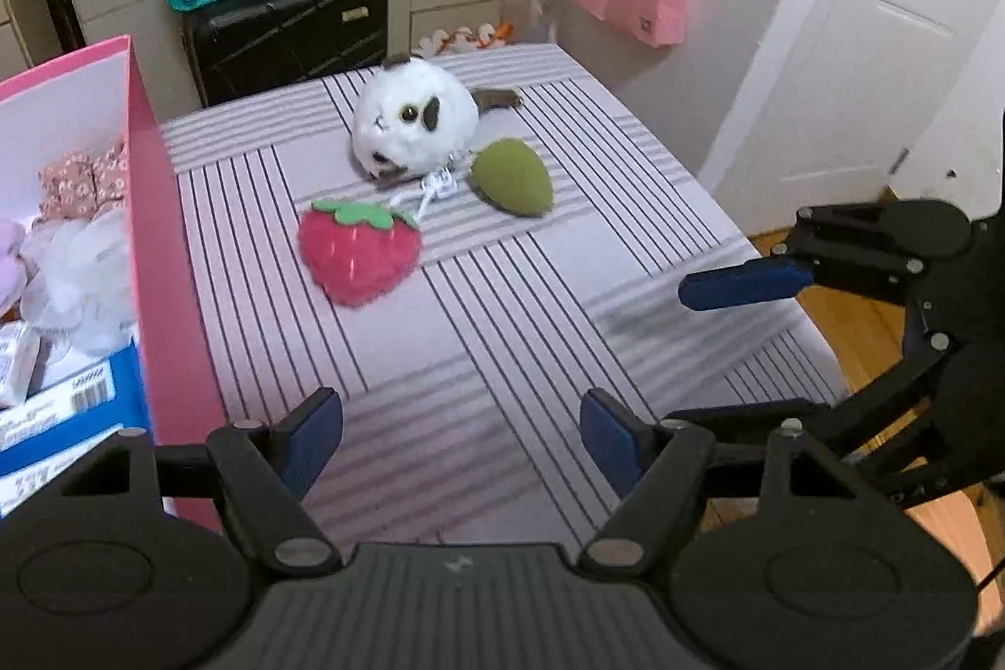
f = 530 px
**Question:** If the robot picked up the strawberry seen at (361, 255), which horizontal direction would it need to carry it to reach the green plush?
**Answer:** right

**Question:** Would a 20 cm gap between the fingers be wide enough for the strawberry seen at (361, 255)?
**Answer:** yes

**Question:** To move the green plush seen at (515, 180) onto the spot where the black suitcase seen at (293, 26) is, which way and how far in camera left/right, up/down and forward/back?
**Answer:** left: 30.1 cm, up: 35.0 cm, forward: 46.7 cm

**Question:** To be at the black suitcase seen at (293, 26), must the strawberry seen at (361, 255) go farther from the camera or closer to it?
**Answer:** farther

**Question:** Thinking about the black suitcase seen at (293, 26), would the white plush animal need to go farther away from the camera or closer to the camera to end up in the same spot?
**Answer:** farther

**Question:** Which direction on screen, down or up, brings the strawberry seen at (361, 255) to the black suitcase seen at (293, 26)?
**Answer:** up

